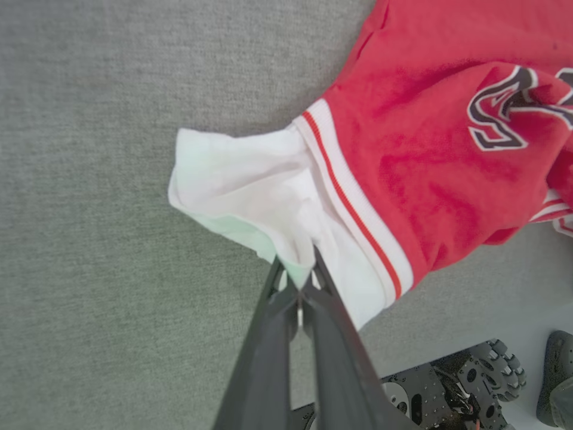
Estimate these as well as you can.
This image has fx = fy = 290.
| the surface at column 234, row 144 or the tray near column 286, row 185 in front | No tray visible. |
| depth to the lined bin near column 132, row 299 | No lined bin in view. |
